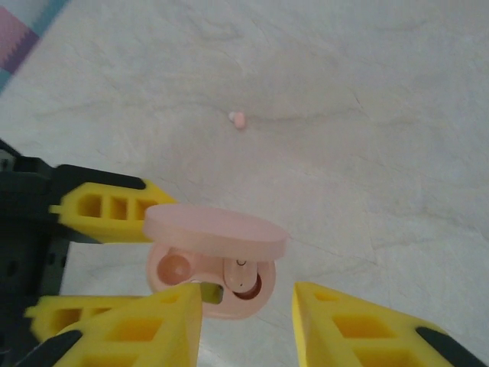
what's the forward distance to the earbud at (240, 273) from the fingertips along the tool axis
[A] 0.03m
[B] 0.08m
[C] 0.05m
[D] 0.12m
A
Is the pointing axis of your fingers within 0.009m of the earbud at (240, 273)?
[A] No
[B] Yes
A
